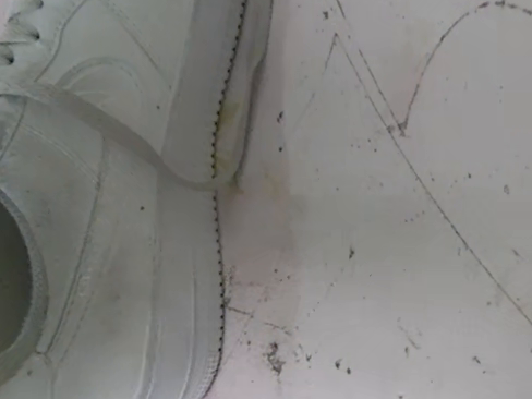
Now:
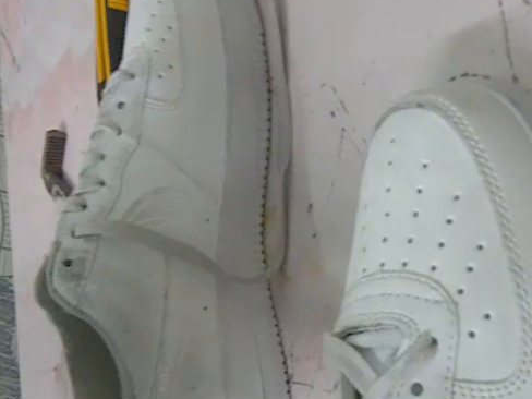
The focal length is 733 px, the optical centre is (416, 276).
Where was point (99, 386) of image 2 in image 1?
[4, 278]
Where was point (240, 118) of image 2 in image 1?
out of view
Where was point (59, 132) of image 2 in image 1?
out of view
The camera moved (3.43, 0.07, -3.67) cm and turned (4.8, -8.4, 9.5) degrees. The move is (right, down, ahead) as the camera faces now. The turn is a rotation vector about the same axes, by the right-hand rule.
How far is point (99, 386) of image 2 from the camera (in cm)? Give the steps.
Same point in image 1: (4, 278)
Lens distortion: small, but non-square pixels can throw off triangulation
Depth by eye ≈ 36.4 cm
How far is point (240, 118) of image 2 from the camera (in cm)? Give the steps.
Same point in image 1: out of view, so can't triangulate
Depth by eye ≈ 38.1 cm
